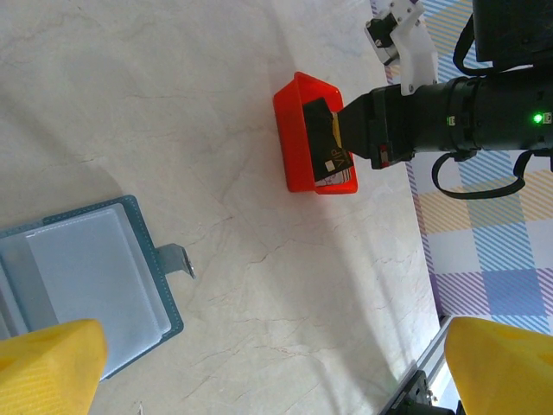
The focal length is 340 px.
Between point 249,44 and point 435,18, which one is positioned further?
point 435,18

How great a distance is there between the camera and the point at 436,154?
70.9 cm

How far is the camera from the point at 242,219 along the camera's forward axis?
0.316 meters

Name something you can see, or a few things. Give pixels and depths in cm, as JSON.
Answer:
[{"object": "open blue holder", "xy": [86, 268], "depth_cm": 20.3}]

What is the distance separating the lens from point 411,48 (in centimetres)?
27.7

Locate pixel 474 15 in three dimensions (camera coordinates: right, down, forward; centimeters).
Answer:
(13.3, -12.7, 22.0)

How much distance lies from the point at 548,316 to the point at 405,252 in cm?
29.5

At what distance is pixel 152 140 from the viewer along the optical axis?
10.22 inches

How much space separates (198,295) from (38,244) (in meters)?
0.118

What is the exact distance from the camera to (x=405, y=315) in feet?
1.802

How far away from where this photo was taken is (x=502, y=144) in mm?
239

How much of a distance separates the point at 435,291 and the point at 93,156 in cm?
73.1

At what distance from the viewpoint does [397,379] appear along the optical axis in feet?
1.616

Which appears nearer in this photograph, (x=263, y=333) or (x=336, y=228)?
(x=263, y=333)

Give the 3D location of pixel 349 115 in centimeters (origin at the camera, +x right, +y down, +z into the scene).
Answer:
(7.5, -9.0, 32.7)

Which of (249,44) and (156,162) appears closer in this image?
(156,162)

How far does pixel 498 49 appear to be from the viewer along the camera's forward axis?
0.215 meters

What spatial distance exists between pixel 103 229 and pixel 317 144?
23.2 centimetres
